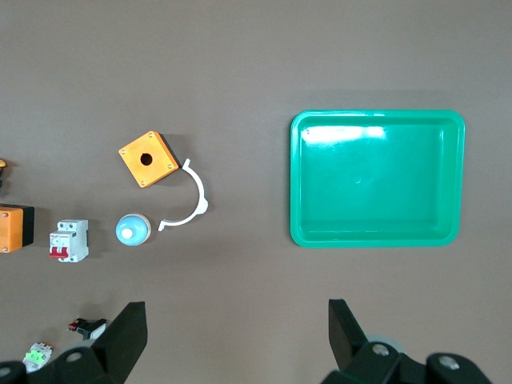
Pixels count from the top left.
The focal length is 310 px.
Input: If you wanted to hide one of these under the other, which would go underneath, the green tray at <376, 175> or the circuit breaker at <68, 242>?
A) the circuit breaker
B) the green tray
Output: A
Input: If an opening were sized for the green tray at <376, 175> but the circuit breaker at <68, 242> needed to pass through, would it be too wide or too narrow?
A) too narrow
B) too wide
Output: B
